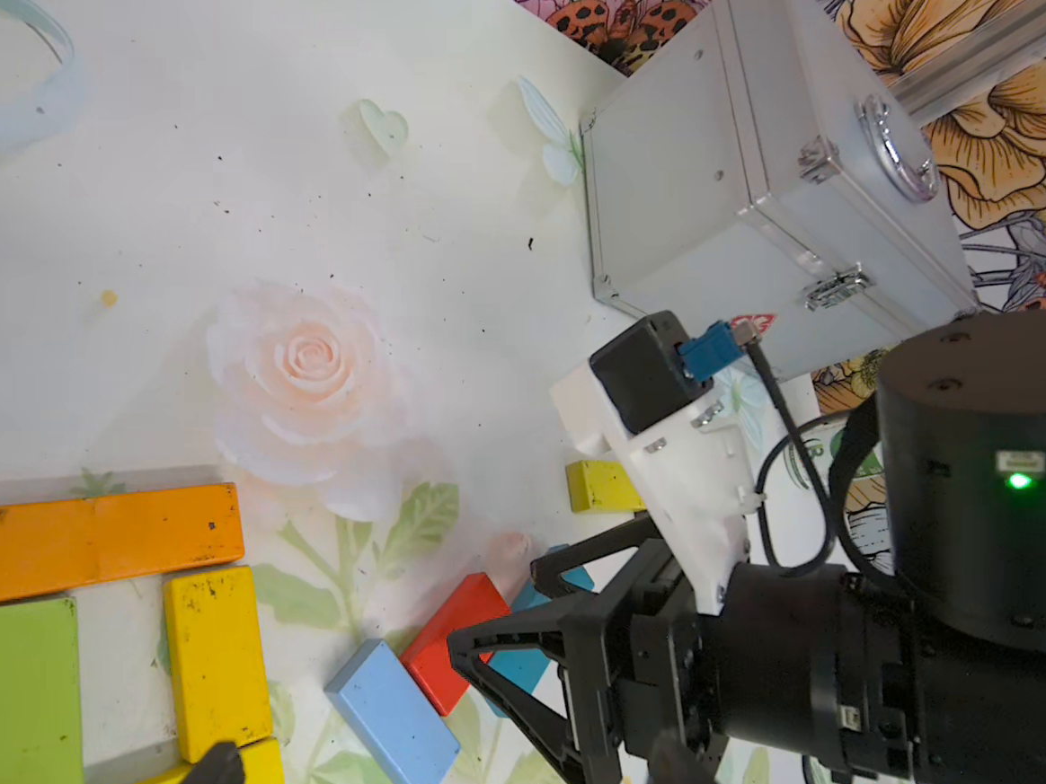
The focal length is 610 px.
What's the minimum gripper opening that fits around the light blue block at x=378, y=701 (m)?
Maybe 0.029m.
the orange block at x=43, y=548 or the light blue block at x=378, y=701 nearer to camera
That's the orange block.
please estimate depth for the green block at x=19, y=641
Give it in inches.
I'd say 7.4in.
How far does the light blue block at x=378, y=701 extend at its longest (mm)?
close to 62mm
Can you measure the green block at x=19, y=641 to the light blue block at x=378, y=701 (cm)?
It comes to 12.7cm.
